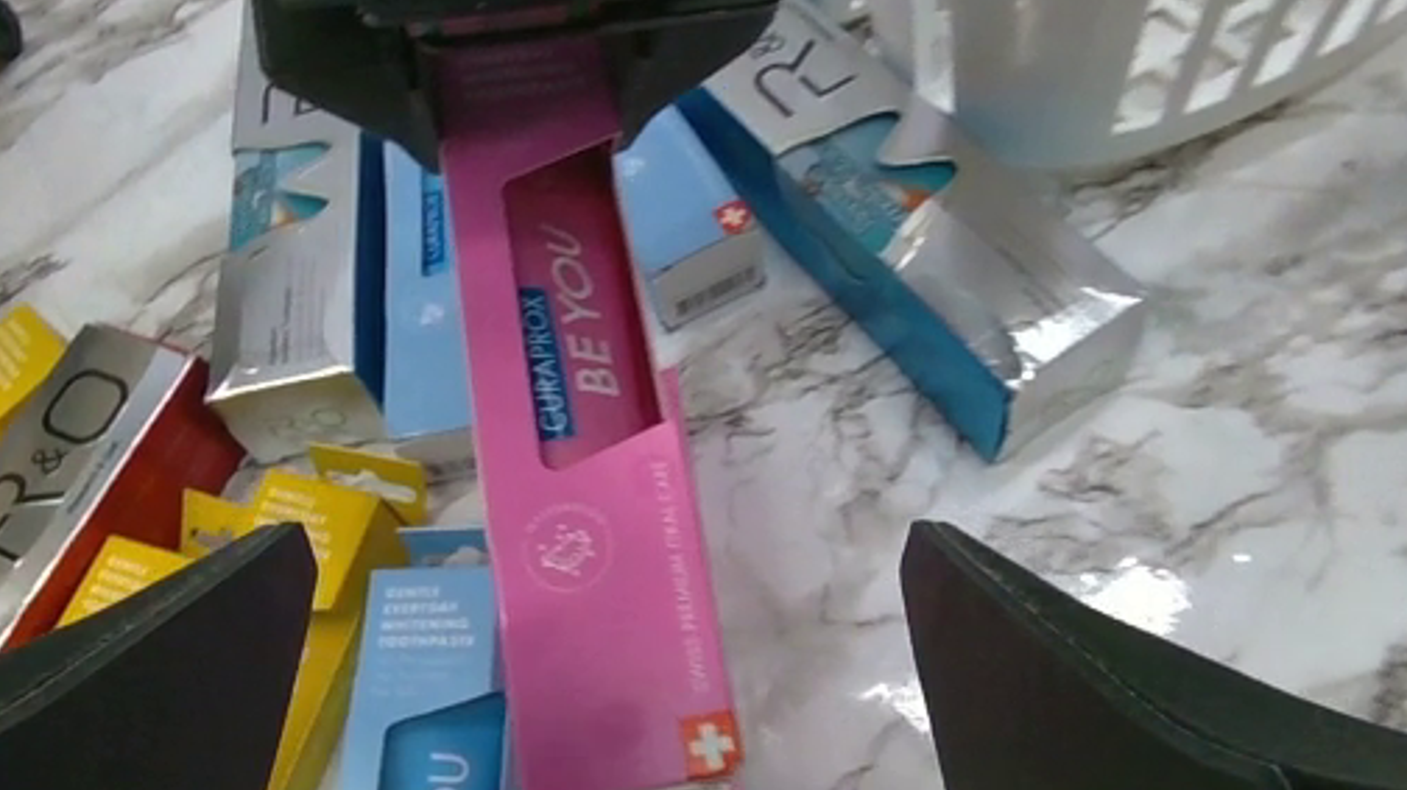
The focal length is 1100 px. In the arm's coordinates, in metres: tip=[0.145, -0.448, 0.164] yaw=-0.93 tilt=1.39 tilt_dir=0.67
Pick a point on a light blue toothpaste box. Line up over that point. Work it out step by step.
Light blue toothpaste box: at (693, 233)
Spot straight below the gripper: (638, 638)
Error right in the picture ≈ 0.004 m
Error up in the picture ≈ 0.149 m
Picture right, in the arm's axes = (cos(yaw), sin(yaw)) = (cos(-0.93), sin(-0.93)) = (0.598, -0.802)
Picture up, in the arm's axes = (-sin(yaw), cos(yaw)) = (0.802, 0.598)
Move = error right × picture right + error up × picture up = 0.004 × (0.598, -0.802) + 0.149 × (0.802, 0.598) = (0.122, 0.086) m
New position = tip + move = (0.145, -0.448) + (0.122, 0.086) = (0.267, -0.362) m
Distance to move = √(0.122² + 0.086²) = 0.149 m
Lined up already (within 0.02 m)? 0.149 ≥ 0.02, so no
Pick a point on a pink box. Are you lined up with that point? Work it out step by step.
Pink box: at (618, 688)
Spot straight below the gripper: (638, 638)
Error right in the picture ≈ -0.003 m
Error up in the picture ≈ -0.008 m
Picture right, in the arm's axes = (cos(yaw), sin(yaw)) = (cos(-0.93), sin(-0.93)) = (0.598, -0.802)
Picture up, in the arm's axes = (-sin(yaw), cos(yaw)) = (0.802, 0.598)
Move = error right × picture right + error up × picture up = -0.003 × (0.598, -0.802) + (-0.008) × (0.802, 0.598) = (-0.008, -0.002) m
New position = tip + move = (0.145, -0.448) + (-0.008, -0.002) = (0.137, -0.450) m
Distance to move = √((-0.008)² + (-0.002)²) = 0.008 m
Lined up (within 0.02 m)? 0.008 < 0.02, so yes
